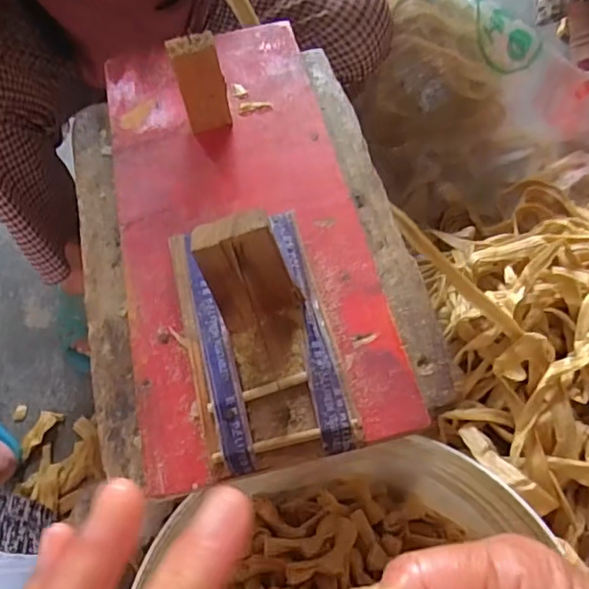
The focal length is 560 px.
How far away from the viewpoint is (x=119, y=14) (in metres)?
0.68

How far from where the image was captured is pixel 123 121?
0.46m

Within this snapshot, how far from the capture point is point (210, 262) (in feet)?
0.97

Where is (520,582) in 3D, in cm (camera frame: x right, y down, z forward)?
(7.0, 8.9, 17.4)

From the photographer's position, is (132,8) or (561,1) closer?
(132,8)

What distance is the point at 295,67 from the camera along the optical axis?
0.48 m

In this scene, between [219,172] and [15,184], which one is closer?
[219,172]

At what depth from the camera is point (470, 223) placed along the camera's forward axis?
87.7cm

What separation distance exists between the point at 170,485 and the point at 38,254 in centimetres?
44.3

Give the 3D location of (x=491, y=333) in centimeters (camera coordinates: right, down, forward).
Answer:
(24.1, 4.8, 69.1)

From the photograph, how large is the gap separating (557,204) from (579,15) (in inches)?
12.61

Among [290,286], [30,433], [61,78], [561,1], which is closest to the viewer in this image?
[290,286]

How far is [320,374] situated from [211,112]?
0.763 feet

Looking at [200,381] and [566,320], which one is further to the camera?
[566,320]

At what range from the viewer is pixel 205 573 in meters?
0.14

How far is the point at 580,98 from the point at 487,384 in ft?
1.47

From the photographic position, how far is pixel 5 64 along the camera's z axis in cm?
56.7

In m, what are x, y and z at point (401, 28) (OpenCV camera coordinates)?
(0.142, -0.352, 0.748)

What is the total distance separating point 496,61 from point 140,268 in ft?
2.12

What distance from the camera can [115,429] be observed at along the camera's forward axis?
35.3 centimetres

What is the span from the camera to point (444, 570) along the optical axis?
17.4 centimetres

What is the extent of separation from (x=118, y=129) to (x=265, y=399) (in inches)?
10.60

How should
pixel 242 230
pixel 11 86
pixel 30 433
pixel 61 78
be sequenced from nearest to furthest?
pixel 242 230 → pixel 11 86 → pixel 61 78 → pixel 30 433
